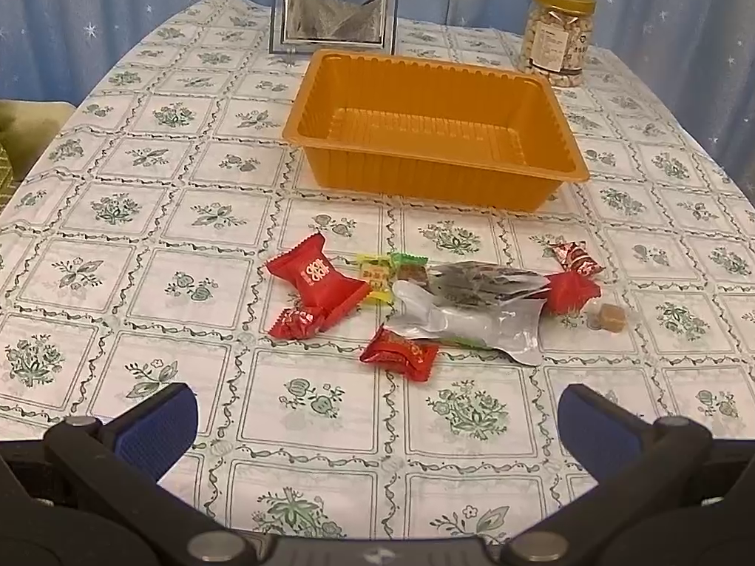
Carrying the silver pouch to the red packet means a horizontal move to the left in the frame.
Horizontal move in the image needed to bring the red packet to the empty orange tray at (549, 149): right.
The silver pouch sits, compared with the brown caramel cube at (609, 317), to the left in the photo.
